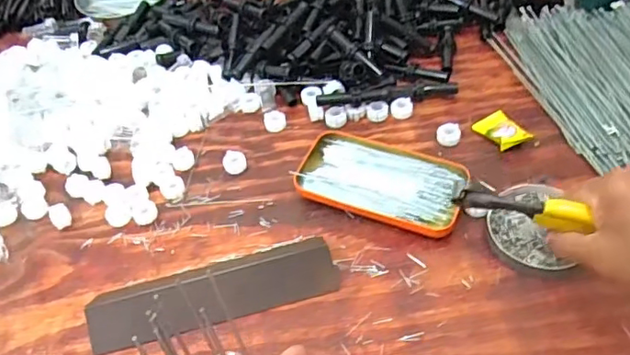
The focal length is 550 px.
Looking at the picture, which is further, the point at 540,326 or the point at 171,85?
the point at 171,85

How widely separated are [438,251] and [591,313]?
0.120 meters

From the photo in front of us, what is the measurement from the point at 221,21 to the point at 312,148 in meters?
0.212

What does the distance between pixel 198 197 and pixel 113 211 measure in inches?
3.10

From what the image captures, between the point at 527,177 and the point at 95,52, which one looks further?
the point at 95,52

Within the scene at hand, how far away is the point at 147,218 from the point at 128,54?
0.812 feet

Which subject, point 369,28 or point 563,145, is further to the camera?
point 369,28

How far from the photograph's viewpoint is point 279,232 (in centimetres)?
48.4

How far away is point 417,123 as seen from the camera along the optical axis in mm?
550

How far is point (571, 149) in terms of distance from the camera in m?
0.507

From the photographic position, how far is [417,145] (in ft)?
1.762

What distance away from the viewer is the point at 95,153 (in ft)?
1.845

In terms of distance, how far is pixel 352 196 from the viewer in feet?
1.599

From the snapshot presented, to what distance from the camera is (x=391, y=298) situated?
431mm

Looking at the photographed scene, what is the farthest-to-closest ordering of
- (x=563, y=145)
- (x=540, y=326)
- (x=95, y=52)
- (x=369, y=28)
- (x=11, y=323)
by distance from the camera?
1. (x=95, y=52)
2. (x=369, y=28)
3. (x=563, y=145)
4. (x=11, y=323)
5. (x=540, y=326)

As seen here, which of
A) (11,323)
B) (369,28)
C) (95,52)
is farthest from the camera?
(95,52)

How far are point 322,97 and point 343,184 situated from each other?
0.105 metres

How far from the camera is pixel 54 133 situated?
0.573 metres

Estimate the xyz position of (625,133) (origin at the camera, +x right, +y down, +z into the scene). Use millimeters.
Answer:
(281, -39, 499)

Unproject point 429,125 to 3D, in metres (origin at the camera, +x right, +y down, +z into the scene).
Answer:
(0.113, -0.051, 0.545)

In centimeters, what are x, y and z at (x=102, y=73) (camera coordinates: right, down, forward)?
(-24.6, -12.1, 63.9)

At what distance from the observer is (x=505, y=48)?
603 millimetres

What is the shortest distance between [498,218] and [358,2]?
299 mm
